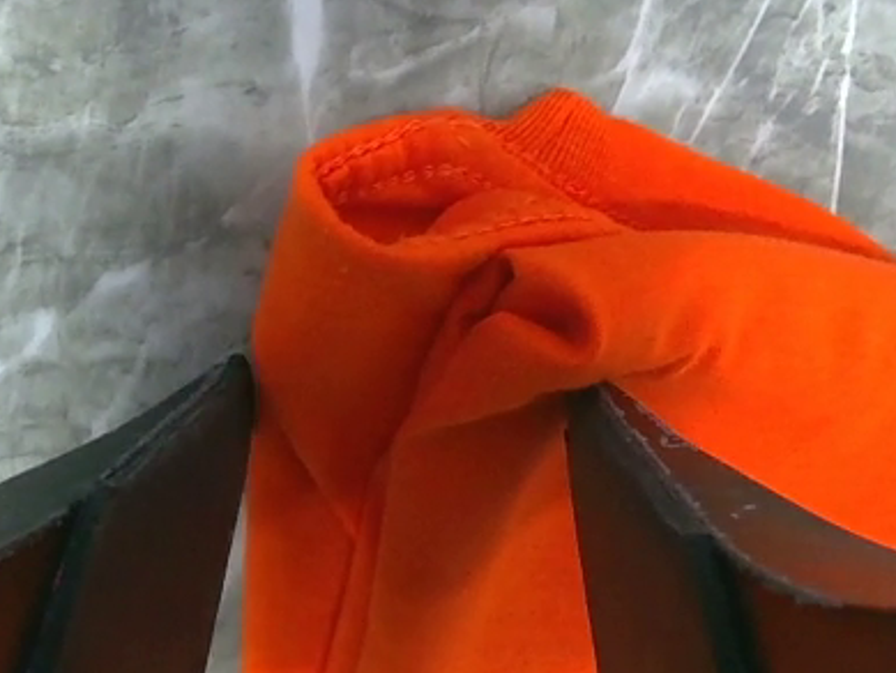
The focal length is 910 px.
Compute the distance along the gripper's forward axis from the finger tips to the collar at (563, 137). Report lengths in inches.

1.4 in

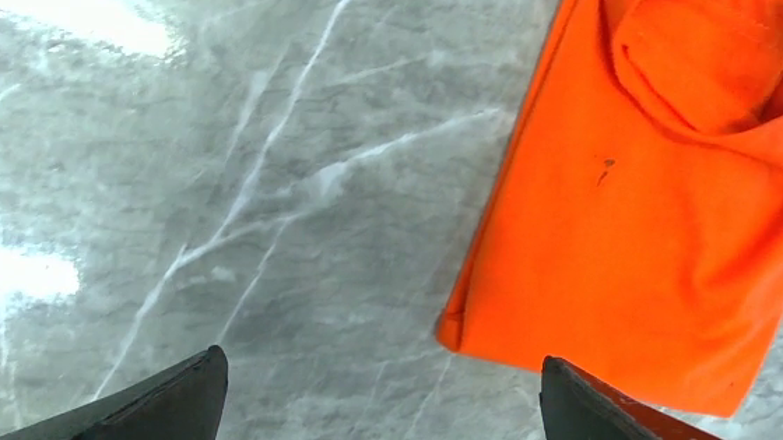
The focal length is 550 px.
Compute the distance along the gripper's forward axis from the finger tips to the orange t-shirt at (657, 229). Report lengths in inches.

4.7 in

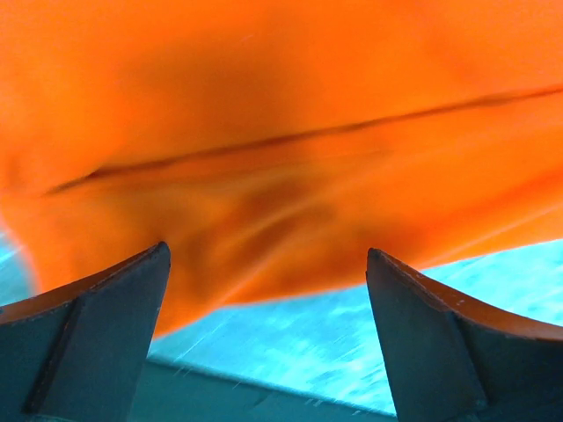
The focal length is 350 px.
Compute the distance along the gripper's forward axis from the finger tips to the orange fabric at (281, 114). Report lengths in inches.

1.3 in

